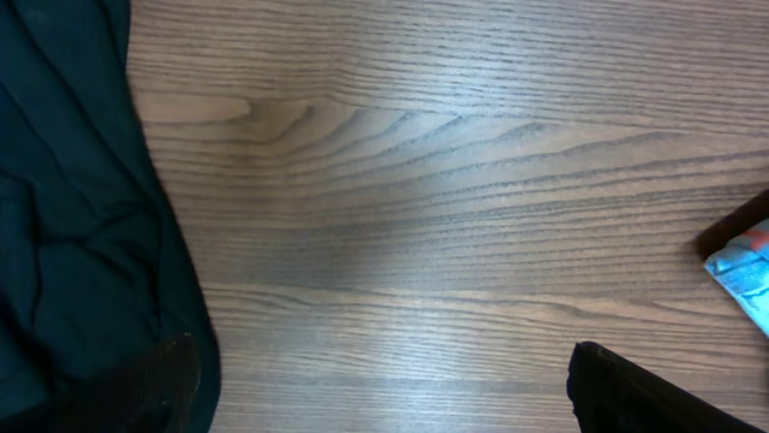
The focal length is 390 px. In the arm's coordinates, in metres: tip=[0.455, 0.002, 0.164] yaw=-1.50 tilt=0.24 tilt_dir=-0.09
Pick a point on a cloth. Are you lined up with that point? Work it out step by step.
Cloth: pixel (738, 264)
Where the gripper would land: (374, 213)
Gap right in the picture ≈ 0.237 m
Gap up in the picture ≈ -0.027 m
Picture right, in the arm's axes = (cos(yaw), sin(yaw)) = (cos(-1.50), sin(-1.50)) = (0.071, -0.997)
Picture up, in the arm's axes = (-sin(yaw), cos(yaw)) = (0.997, 0.071)
Move = gap right × picture right + gap up × picture up = 0.237 × (0.071, -0.997) + (-0.027) × (0.997, 0.071) = (-0.010, -0.238) m
Goal = tip + move = (0.455, 0.002) + (-0.010, -0.238) = (0.445, -0.236) m
Distance to move = √((-0.010)² + (-0.238)²) = 0.238 m
Lined up (within 0.02 m)? 0.238 ≥ 0.02, so no
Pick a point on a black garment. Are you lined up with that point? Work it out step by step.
Black garment: pixel (100, 289)
Where the gripper would land: (374, 213)
Gap right in the picture ≈ -0.180 m
Gap up in the picture ≈ -0.049 m
Picture right, in the arm's axes = (cos(yaw), sin(yaw)) = (cos(-1.50), sin(-1.50)) = (0.071, -0.997)
Picture up, in the arm's axes = (-sin(yaw), cos(yaw)) = (0.997, 0.071)
Move = gap right × picture right + gap up × picture up = -0.180 × (0.071, -0.997) + (-0.049) × (0.997, 0.071) = (-0.062, 0.176) m
Goal = tip + move = (0.455, 0.002) + (-0.062, 0.176) = (0.393, 0.178) m
Distance to move = √((-0.062)² + 0.176²) = 0.187 m
Lined up (within 0.02 m)? 0.187 ≥ 0.02, so no
